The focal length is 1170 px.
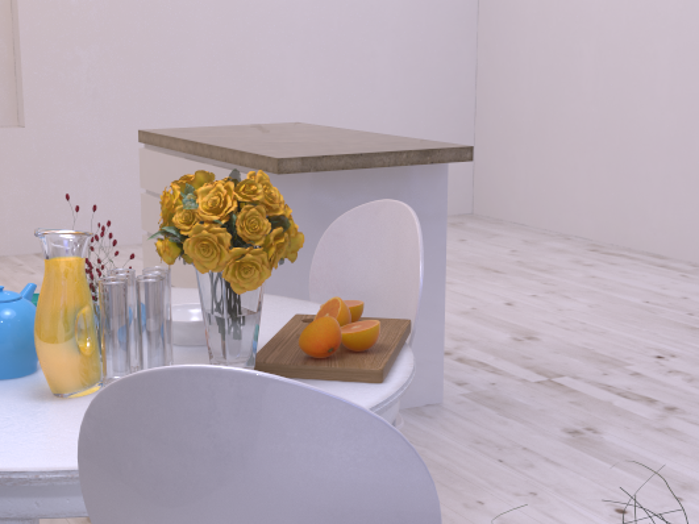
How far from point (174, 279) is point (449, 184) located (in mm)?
3892

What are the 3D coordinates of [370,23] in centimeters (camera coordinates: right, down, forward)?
(12, -146, 721)

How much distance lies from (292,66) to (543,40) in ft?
4.87

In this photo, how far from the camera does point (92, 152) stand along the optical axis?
21.2ft

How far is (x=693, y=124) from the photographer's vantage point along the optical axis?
608 cm

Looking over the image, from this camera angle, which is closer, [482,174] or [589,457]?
[589,457]

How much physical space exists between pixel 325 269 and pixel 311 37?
4663 mm

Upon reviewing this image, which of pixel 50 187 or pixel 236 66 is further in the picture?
pixel 236 66

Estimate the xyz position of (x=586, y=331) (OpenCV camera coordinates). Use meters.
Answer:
(0.95, 0.28, 4.76)

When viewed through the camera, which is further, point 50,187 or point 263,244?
point 50,187

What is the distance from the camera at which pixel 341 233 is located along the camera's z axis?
253 centimetres

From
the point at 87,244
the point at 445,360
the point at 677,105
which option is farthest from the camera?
the point at 677,105

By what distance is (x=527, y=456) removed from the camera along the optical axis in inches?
132

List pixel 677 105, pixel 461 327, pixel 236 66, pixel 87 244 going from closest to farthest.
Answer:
pixel 87 244, pixel 461 327, pixel 677 105, pixel 236 66

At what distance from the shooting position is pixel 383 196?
358cm

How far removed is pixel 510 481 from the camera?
315cm

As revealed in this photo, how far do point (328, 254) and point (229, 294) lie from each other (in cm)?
75

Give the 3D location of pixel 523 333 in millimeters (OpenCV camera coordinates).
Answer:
(691, 288, 4711)

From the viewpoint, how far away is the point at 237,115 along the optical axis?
6872mm

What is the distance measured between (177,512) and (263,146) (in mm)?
2387

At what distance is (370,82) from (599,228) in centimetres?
167

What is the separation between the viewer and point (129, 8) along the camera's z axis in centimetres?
645

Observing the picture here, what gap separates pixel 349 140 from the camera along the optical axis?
12.4 feet
